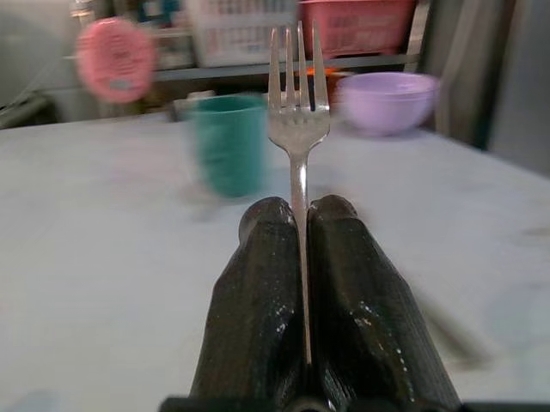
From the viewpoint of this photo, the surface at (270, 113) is 12.1cm away.
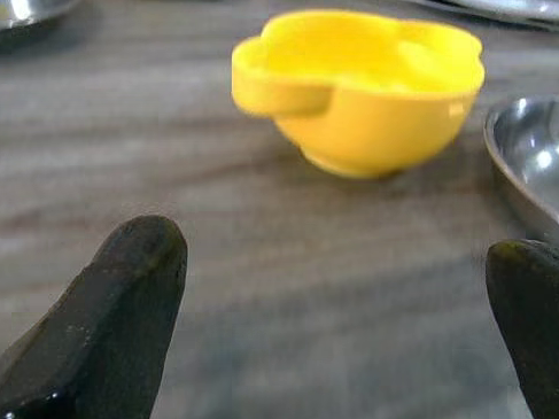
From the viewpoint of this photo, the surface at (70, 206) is 18.1cm away.
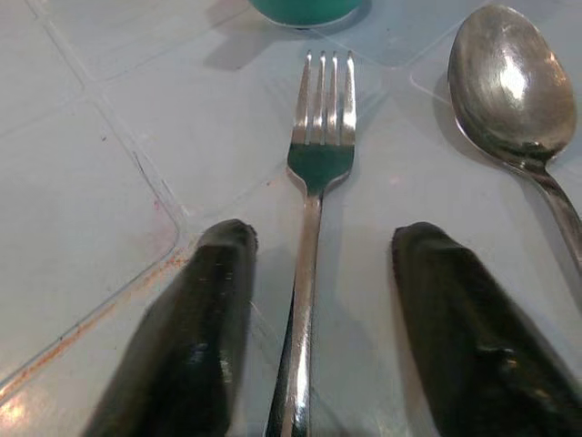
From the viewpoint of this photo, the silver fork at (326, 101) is 13.9cm away.
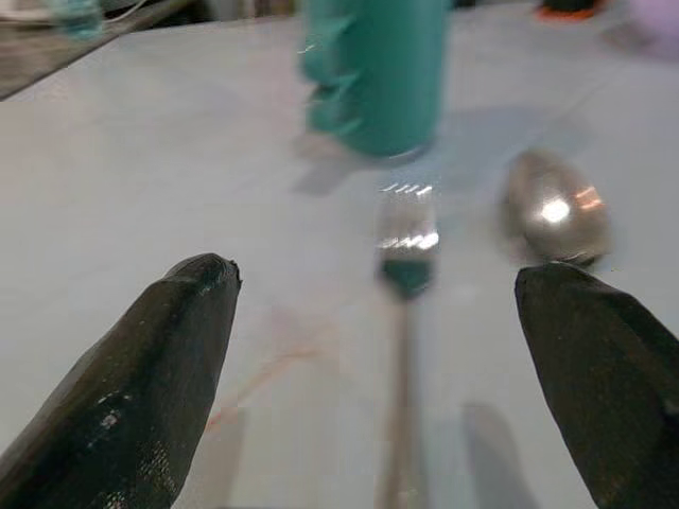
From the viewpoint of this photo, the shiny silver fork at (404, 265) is 17.2cm away.
